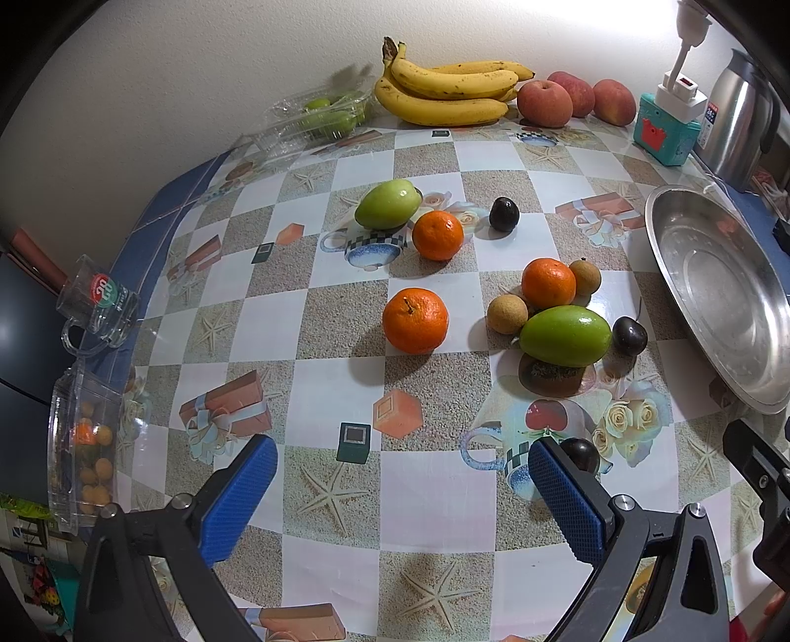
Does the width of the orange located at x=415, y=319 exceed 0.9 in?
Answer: Yep
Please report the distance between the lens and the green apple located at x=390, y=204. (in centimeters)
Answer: 21.8
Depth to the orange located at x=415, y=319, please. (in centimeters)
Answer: 17.1
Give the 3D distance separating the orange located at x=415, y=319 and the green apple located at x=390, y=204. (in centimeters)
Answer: 10.8
